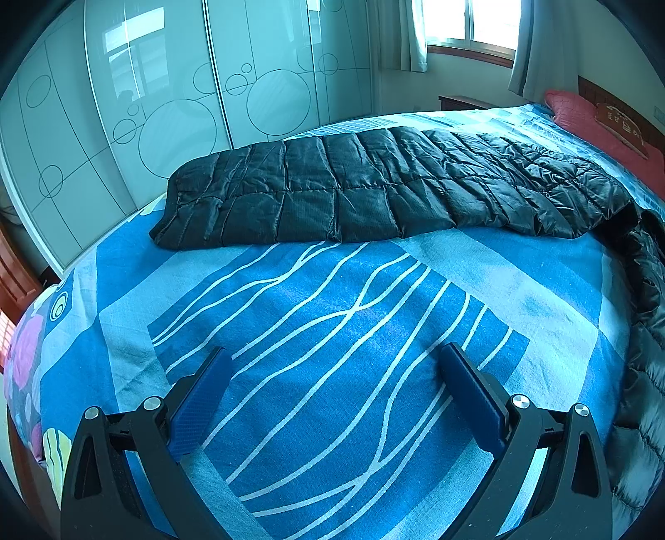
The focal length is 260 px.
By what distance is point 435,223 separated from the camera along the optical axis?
15.0cm

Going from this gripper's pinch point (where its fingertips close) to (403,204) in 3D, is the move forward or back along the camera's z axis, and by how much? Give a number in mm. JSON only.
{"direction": "forward", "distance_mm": 26}

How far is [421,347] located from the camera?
0.11 metres

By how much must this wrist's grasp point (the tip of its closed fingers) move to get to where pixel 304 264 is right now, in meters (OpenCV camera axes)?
(-0.018, -0.042, 0.016)

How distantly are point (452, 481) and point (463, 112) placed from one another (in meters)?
0.65

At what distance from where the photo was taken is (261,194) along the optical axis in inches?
7.01

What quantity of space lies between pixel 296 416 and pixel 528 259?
0.524 ft

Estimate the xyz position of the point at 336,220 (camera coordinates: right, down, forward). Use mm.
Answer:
(1, -36, 159)

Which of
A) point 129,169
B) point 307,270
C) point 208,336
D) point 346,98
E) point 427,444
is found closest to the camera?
point 427,444

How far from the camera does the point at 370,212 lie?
0.517ft

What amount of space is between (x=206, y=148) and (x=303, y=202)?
5.014 ft

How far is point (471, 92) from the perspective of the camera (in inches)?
48.25

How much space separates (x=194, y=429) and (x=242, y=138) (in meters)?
1.71

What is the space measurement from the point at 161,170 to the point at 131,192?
0.23 metres

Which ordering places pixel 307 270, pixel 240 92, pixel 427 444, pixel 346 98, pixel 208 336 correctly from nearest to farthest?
pixel 427 444, pixel 208 336, pixel 307 270, pixel 240 92, pixel 346 98

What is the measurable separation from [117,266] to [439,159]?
29.8cm

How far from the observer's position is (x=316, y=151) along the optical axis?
213 mm

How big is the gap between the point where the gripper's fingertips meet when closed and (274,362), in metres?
0.04

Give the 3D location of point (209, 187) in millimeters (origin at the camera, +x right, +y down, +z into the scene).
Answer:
(-108, -78, 190)

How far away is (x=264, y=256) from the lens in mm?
154

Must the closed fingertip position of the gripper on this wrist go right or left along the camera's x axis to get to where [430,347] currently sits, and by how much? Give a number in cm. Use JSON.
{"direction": "right", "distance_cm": 4.4}

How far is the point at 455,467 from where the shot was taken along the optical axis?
0.07m

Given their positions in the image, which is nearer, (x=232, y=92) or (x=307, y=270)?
(x=307, y=270)

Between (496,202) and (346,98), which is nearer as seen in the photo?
(496,202)

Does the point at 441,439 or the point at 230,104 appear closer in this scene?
the point at 441,439

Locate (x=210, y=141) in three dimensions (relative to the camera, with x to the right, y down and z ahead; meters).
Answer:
(-0.764, -0.836, 1.256)

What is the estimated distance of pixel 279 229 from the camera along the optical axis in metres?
0.16
